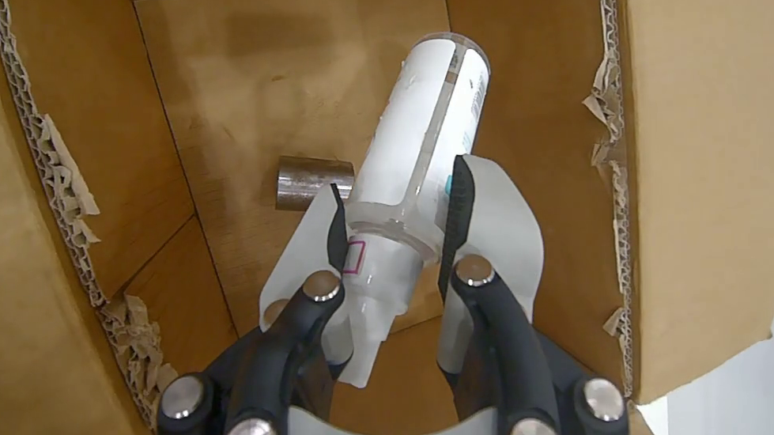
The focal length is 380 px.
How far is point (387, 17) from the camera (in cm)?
28.9
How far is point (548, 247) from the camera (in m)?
0.259
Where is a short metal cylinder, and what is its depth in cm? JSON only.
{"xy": [300, 177], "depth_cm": 25.3}
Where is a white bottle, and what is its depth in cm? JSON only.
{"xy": [398, 200], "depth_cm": 11.5}
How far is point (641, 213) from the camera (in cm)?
19.0
